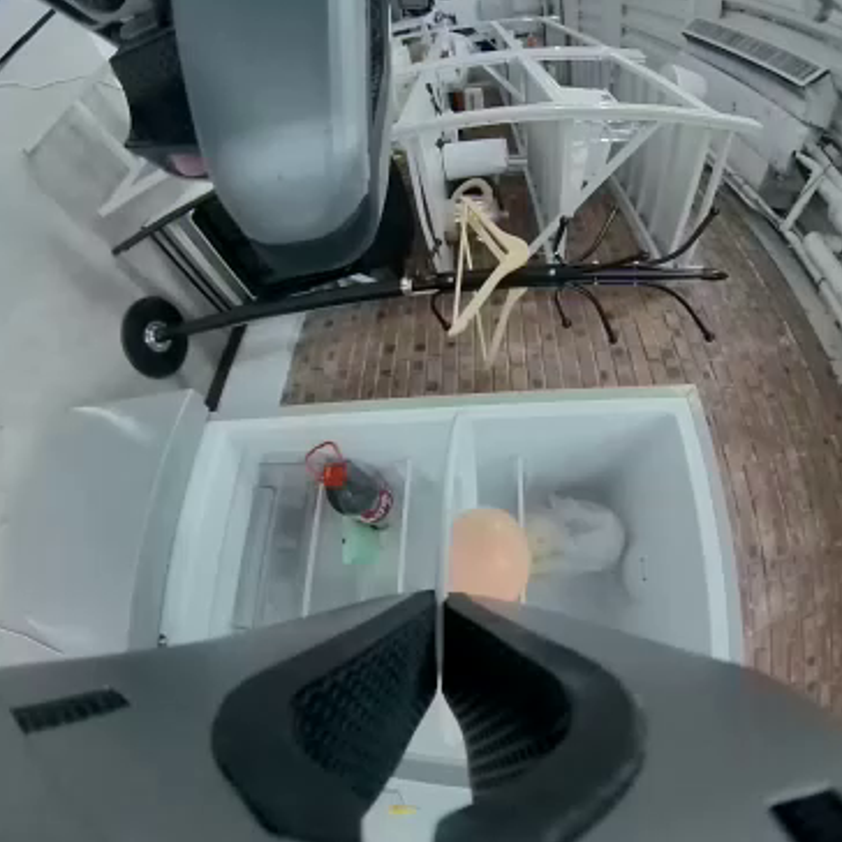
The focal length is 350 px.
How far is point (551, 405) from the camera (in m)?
0.483
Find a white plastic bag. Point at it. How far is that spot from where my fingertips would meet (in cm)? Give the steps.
Where the fingertips would meet: pixel (430, 590), depth ≈ 10.7 cm
White plastic bag: pixel (574, 535), depth ≈ 62.2 cm
Ahead = object depth − fingertip depth = 62.2 − 10.7 = 51.5 cm
Right of the fingertips ≈ 23.8 cm
Down from the fingertips ≈ 15.3 cm
Distance = √(ahead² + right² + down²) = √(51.5² + 23.8² + 15.3²) = 58.8 cm
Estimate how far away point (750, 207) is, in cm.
138.7
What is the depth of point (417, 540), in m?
0.809
